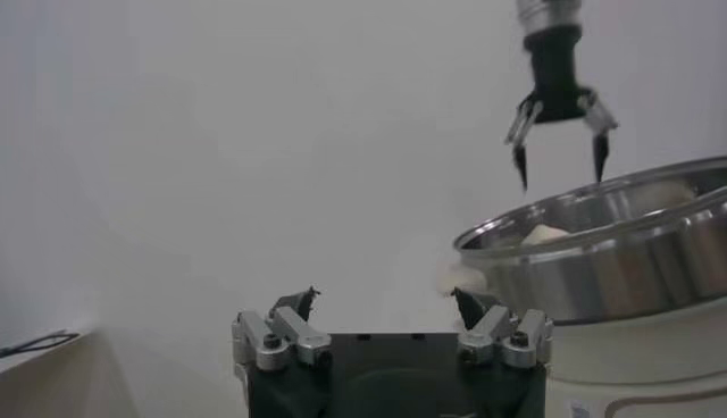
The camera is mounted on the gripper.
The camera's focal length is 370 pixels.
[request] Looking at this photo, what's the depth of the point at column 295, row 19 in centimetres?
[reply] Maybe 65 cm.
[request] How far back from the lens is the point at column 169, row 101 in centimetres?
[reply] Close to 64 cm.
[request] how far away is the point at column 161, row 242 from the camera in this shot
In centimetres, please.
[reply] Estimated at 65 cm.
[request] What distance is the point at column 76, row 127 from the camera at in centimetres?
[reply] About 62 cm from the camera.
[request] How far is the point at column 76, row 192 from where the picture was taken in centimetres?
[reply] 63 cm from the camera.
